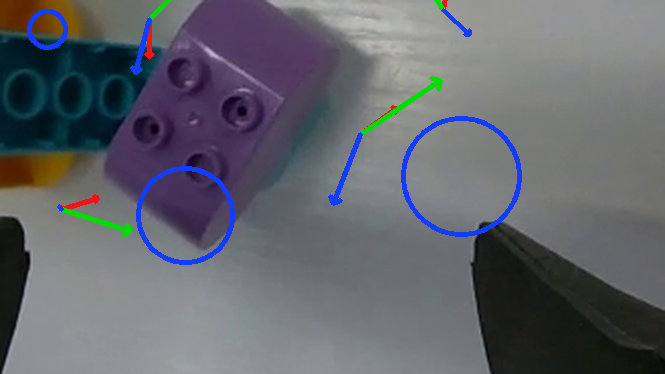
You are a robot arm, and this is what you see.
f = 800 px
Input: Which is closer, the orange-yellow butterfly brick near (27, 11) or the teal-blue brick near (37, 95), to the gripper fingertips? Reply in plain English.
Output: The teal-blue brick — that one's closer.
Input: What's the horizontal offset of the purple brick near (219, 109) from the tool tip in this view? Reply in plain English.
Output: Roughly 8 millimetres to the left for the purple brick near (219, 109).
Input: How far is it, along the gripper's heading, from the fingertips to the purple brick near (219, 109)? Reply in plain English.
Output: 42 millimetres along the approach axis.
